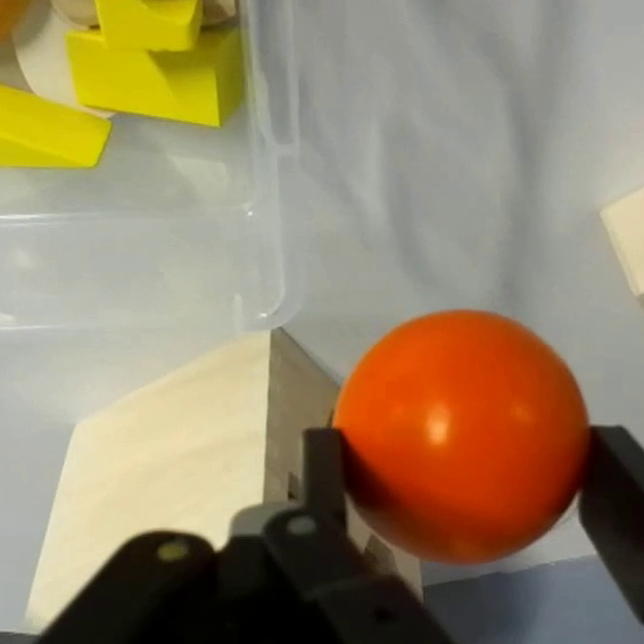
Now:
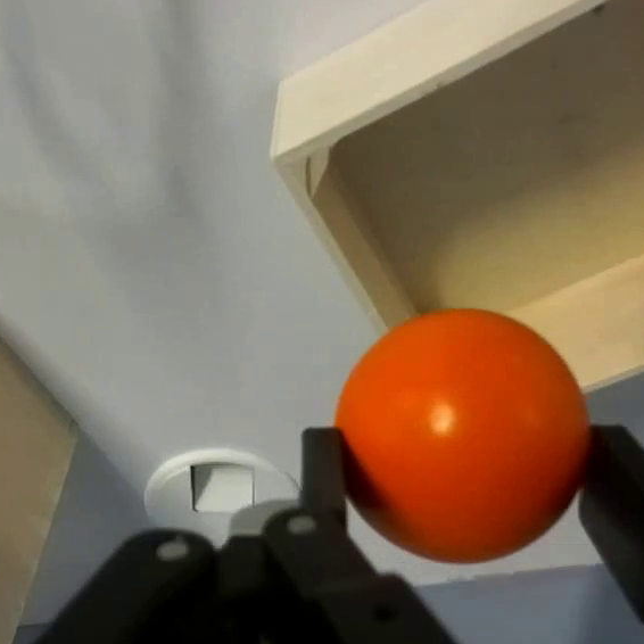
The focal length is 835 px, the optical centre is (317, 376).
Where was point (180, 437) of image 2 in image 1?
hidden
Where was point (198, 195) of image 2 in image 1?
[525, 292]
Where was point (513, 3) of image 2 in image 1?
out of view
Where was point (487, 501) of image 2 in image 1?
moved
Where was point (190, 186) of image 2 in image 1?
[520, 287]
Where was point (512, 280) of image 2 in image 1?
out of view
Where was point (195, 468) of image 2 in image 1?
hidden
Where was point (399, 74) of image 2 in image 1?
out of view
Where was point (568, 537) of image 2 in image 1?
out of view
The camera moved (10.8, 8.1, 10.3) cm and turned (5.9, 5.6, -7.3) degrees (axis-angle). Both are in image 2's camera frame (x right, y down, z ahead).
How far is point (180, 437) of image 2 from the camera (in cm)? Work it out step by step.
In image 1: hidden, so can't triangulate
Depth ≈ 39.7 cm
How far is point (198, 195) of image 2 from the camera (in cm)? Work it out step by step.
In image 1: (525, 292)
Lens distortion: small
With the camera's turn undone = (525, 292) rotated by (-5.9, -5.6, 7.3) degrees = (443, 400)
Shift in x = 443 − 198 = 245 px
Pixels from centre = 443 − 317 = 126 px
Depth = (focal length × move right − pixels from centre × move ahead) ÷ shift = (835 × 10.8 − 126 × 10.3) ÷ 245 = (9018 − 1297.8) ÷ 245 = 7720.2 ÷ 245 = 31.5 cm
